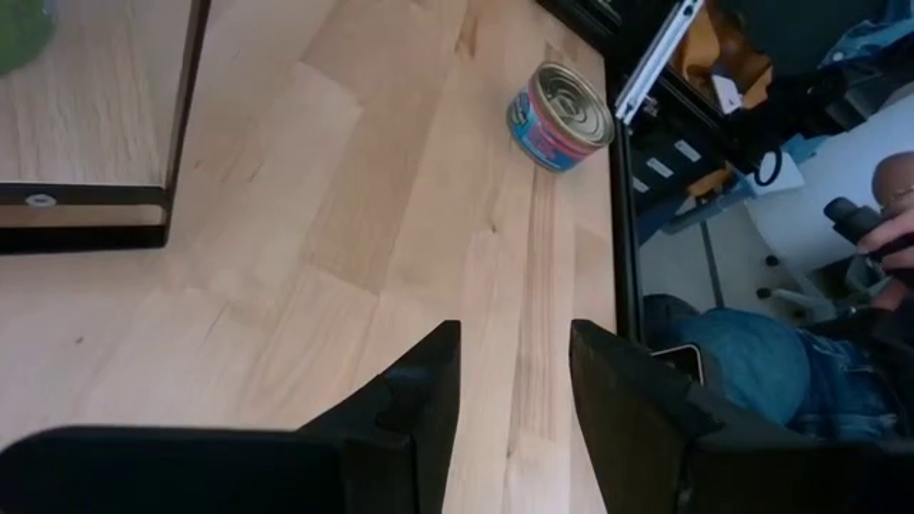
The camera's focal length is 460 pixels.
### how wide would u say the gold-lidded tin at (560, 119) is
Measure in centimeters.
7.3cm, roughly.

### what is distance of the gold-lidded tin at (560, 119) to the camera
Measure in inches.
13.8in, roughly.

